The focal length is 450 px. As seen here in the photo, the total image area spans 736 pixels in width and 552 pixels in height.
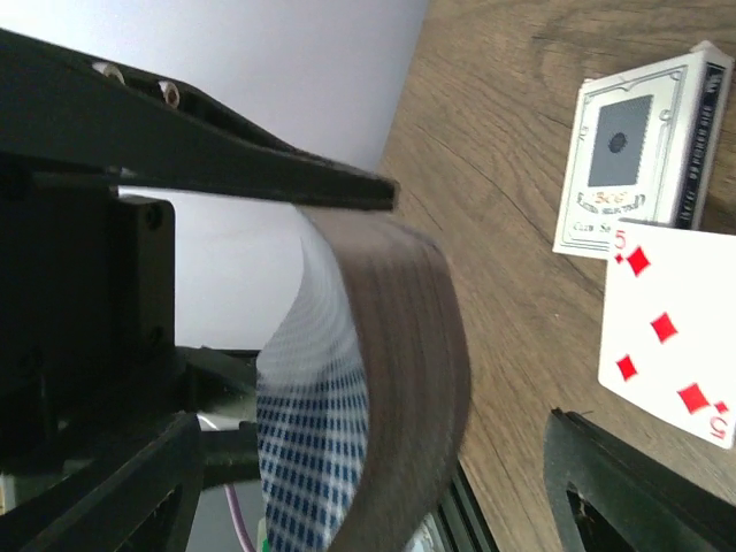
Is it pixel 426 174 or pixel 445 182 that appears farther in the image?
pixel 426 174

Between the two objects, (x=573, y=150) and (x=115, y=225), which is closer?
(x=115, y=225)

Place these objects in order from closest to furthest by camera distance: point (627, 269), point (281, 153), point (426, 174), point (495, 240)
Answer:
point (281, 153), point (627, 269), point (495, 240), point (426, 174)

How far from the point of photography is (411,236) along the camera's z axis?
6.5 centimetres

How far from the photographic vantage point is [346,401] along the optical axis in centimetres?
7.1

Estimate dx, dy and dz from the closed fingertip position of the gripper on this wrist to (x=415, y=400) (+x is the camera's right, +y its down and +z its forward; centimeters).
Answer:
(0.5, -1.7, -3.3)

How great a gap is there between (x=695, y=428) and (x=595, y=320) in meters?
0.07

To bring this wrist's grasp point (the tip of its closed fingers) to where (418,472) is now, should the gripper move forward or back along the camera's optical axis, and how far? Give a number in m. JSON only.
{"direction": "back", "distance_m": 0.028}

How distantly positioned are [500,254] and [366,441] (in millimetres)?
278

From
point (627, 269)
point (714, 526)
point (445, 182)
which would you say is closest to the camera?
point (714, 526)

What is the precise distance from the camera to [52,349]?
10.5cm

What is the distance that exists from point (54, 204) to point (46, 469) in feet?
0.19

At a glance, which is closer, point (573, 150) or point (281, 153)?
point (281, 153)

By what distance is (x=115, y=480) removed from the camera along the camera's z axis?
64 millimetres

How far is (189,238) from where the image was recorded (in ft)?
2.03

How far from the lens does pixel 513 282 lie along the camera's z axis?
1.004ft

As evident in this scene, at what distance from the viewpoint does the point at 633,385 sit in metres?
0.21

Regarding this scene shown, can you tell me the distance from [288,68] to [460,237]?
0.31 meters

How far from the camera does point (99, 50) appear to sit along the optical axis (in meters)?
0.47

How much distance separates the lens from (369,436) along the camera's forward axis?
0.204 ft

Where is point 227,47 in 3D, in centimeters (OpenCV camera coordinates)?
(-15.5, -25.5, 49.8)

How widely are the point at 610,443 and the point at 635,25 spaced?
0.24 metres

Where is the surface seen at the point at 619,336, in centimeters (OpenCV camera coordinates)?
(12.1, 2.9, 21.3)

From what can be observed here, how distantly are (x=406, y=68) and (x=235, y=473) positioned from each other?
1.800 ft

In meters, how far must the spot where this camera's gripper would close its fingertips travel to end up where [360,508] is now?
0.03

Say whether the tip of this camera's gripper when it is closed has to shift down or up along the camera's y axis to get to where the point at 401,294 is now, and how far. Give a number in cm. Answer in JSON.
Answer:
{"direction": "up", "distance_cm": 3.2}

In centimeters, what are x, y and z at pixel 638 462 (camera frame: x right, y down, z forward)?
(4.1, 2.8, 6.7)
